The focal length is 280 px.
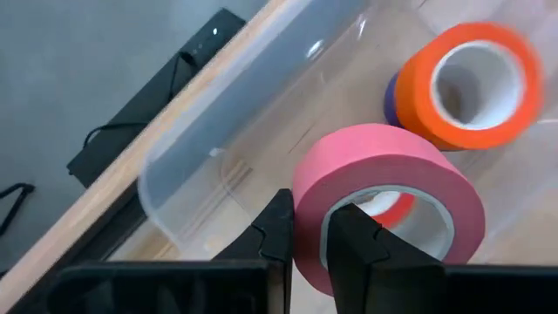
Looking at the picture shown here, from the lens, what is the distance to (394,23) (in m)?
0.184

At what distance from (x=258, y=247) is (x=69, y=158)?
1264mm

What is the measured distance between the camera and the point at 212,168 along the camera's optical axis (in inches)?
7.58

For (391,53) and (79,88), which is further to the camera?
(79,88)

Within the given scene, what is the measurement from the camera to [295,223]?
8.9 cm

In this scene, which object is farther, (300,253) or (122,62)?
(122,62)

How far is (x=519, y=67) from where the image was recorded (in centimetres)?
13.3

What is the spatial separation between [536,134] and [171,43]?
3.646 ft

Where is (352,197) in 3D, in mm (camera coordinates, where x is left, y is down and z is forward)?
(-22, 12, 87)

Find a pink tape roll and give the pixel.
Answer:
(383, 196)

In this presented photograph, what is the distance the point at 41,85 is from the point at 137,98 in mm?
832

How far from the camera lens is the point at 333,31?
7.21 inches

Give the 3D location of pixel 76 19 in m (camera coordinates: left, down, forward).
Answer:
(0.785, -0.537, 1.070)

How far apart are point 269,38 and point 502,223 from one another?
0.191m

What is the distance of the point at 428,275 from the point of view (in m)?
0.040

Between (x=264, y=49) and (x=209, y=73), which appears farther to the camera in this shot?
(x=209, y=73)

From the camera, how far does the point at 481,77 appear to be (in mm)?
143

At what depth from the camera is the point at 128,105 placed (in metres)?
0.556
